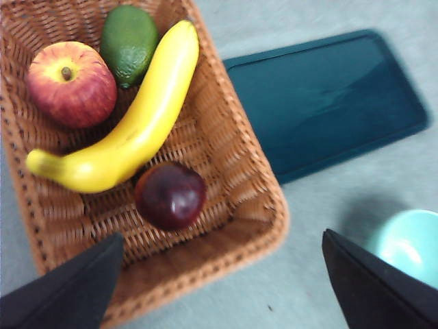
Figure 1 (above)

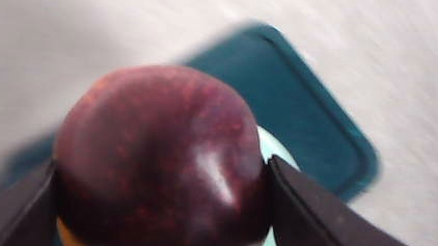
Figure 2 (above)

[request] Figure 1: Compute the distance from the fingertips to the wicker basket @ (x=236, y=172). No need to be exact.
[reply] approximately 7 in
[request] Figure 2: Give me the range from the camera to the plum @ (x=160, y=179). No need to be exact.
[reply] approximately 4 in
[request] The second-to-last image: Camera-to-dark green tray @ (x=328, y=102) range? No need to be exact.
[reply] approximately 15 in
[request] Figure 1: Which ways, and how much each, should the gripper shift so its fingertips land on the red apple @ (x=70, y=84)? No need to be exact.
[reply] 5 in left, 2 in up, 6 in forward
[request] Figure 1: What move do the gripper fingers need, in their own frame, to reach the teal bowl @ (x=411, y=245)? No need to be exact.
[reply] 8 in right, 6 in down, 8 in forward
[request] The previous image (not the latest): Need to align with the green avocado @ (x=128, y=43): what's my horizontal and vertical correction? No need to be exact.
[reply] 4 in left, 3 in up
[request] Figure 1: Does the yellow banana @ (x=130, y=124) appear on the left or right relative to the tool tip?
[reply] left
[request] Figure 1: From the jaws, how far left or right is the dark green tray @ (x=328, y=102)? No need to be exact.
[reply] 5 in right
